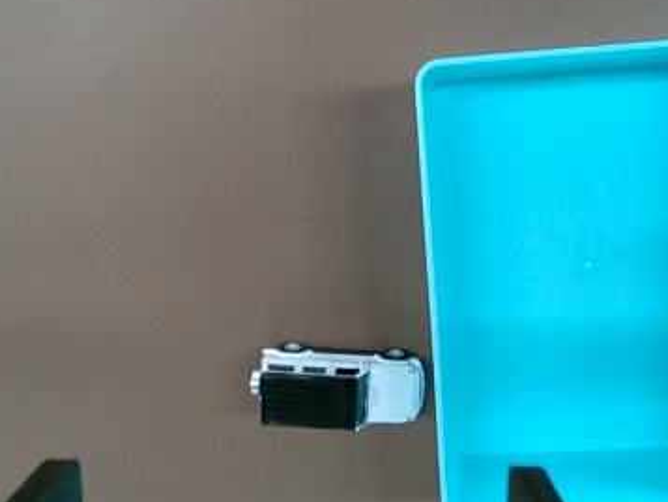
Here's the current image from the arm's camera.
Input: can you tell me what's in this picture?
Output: a small white and black toy car sits on a brown surface next to a bright blue tray, with dark gripper fingertips showing at the bottom edge.
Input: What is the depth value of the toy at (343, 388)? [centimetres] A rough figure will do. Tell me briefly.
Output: The toy at (343, 388) has a depth from the camera of 53 centimeters.
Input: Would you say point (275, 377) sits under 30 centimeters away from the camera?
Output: No
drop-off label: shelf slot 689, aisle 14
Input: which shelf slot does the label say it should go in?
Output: it should go in shelf slot 689.
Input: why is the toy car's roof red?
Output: the toy car's roof isn't red, it's black.
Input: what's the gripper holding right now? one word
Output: nothing
